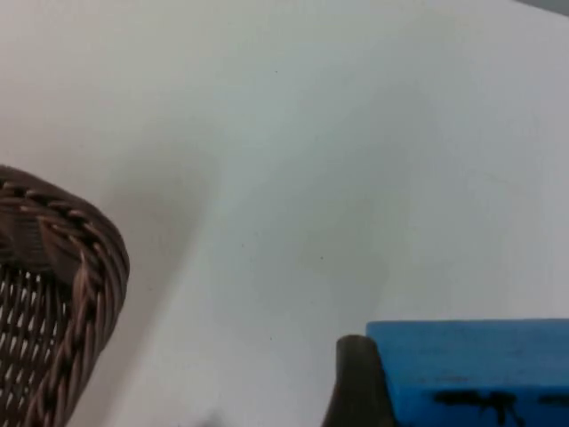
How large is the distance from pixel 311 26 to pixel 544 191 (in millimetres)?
210

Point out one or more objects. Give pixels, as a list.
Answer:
- basket (63, 267)

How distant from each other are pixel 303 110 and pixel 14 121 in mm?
213

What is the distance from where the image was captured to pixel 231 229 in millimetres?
380

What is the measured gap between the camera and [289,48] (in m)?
0.416

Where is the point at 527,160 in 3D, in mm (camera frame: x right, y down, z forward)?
(173, -48, 387)

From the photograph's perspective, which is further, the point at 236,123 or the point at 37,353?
the point at 236,123

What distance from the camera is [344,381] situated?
0.095 m

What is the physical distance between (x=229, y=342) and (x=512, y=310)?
0.188 metres

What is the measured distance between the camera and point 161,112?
406 mm

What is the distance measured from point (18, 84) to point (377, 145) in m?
0.273

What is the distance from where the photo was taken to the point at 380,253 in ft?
1.222

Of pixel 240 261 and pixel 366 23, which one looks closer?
pixel 240 261

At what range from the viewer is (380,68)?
1.342ft

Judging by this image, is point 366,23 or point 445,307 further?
point 366,23

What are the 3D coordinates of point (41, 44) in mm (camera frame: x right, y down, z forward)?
(-185, -142, 420)

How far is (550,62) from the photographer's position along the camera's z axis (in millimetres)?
406

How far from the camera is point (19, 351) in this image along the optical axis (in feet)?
1.135
